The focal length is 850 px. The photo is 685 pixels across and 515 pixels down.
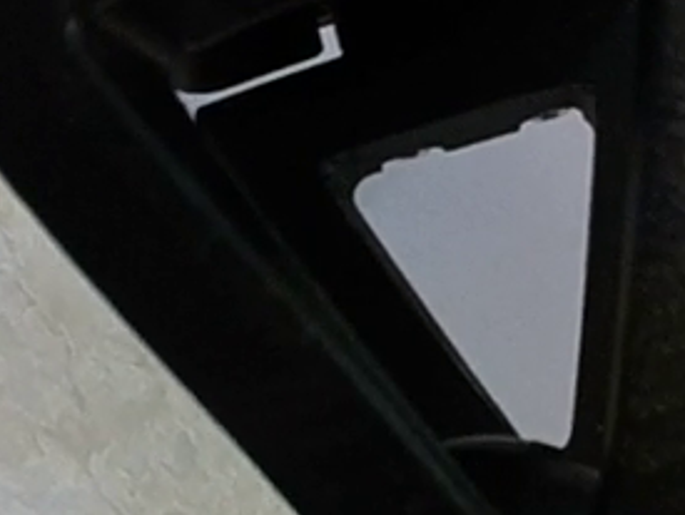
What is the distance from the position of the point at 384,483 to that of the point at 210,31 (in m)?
0.030

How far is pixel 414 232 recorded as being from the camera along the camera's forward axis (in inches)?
26.83

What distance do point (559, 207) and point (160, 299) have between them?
56.8 centimetres

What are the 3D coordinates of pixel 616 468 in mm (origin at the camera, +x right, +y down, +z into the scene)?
(17, 13, 50)

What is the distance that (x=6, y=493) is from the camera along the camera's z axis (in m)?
0.367

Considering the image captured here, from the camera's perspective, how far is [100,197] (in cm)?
5.0

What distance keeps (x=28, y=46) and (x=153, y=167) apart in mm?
11

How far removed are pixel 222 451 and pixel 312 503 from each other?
447mm

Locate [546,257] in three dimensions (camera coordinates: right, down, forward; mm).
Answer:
(145, -1, 593)

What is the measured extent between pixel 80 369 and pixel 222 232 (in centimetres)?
42.5

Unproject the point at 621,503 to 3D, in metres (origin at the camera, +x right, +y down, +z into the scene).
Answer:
(0.018, 0.016, 0.050)

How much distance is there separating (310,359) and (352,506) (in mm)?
10

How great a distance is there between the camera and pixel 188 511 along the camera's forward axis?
43.8 centimetres

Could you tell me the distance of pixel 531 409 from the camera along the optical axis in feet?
1.888

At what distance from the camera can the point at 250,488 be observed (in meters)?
0.482

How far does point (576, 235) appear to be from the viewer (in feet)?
1.904

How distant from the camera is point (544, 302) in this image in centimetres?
58.7

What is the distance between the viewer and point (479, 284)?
24.74 inches
